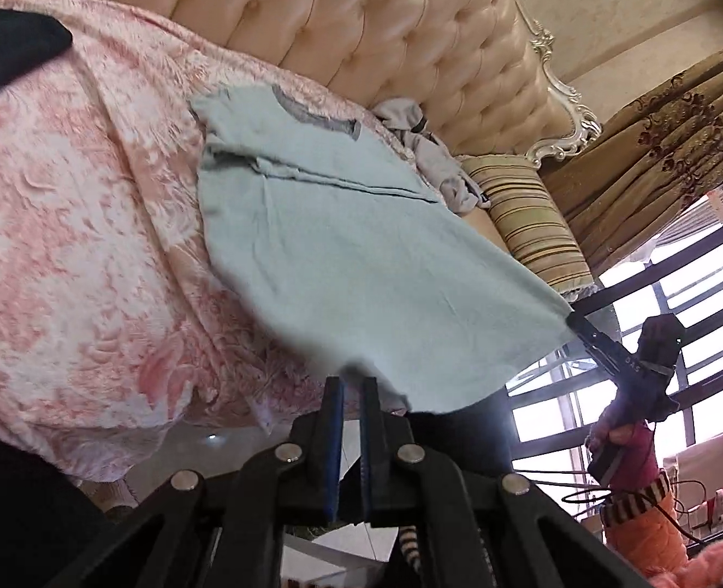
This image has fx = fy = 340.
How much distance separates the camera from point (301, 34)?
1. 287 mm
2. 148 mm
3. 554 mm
3. 554 mm
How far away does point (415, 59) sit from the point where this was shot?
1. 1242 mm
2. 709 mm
2. 709 mm
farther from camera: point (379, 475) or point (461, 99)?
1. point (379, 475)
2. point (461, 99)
2. point (461, 99)
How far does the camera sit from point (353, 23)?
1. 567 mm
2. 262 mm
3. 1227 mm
1. 567 mm
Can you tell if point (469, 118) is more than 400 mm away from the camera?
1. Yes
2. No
1. Yes
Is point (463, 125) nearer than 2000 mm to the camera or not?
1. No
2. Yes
2. Yes
